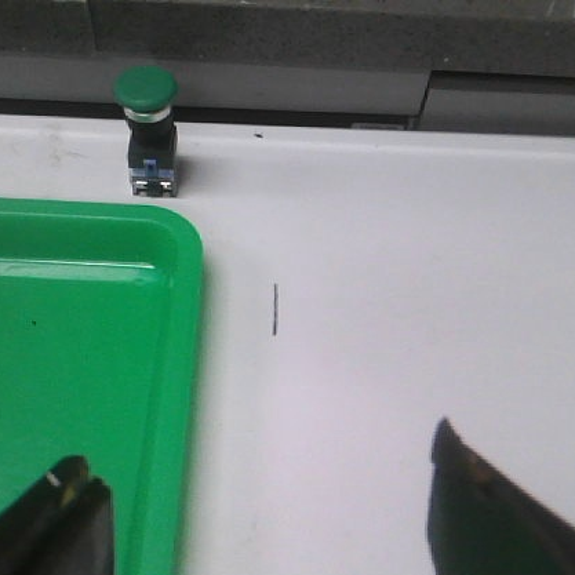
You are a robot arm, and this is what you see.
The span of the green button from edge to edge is 3.7cm.
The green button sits 39.7cm from the camera.
